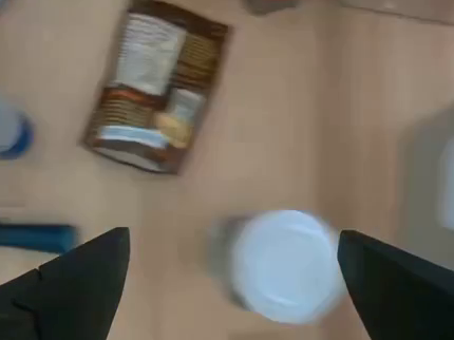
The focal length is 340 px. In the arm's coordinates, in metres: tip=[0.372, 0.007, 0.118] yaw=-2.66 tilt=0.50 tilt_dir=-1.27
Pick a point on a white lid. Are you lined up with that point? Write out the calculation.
White lid: at (288, 266)
Spot straight below the gripper: (205, 232)
Gap right in the picture ≈ 0.024 m
Gap up in the picture ≈ -0.011 m
Picture right, in the arm's axes = (cos(yaw), sin(yaw)) = (cos(-2.66), sin(-2.66)) = (-0.886, -0.463)
Picture up, in the arm's axes = (-sin(yaw), cos(yaw)) = (0.463, -0.886)
Move = gap right × picture right + gap up × picture up = 0.024 × (-0.886, -0.463) + (-0.011) × (0.463, -0.886) = (-0.026, -0.001) m
New position = tip + move = (0.372, 0.007) + (-0.026, -0.001) = (0.346, 0.006) m
Length of the move = √((-0.026)² + (-0.001)²) = 0.026 m
Lined up (within 0.02 m)? 0.026 ≥ 0.02, so no
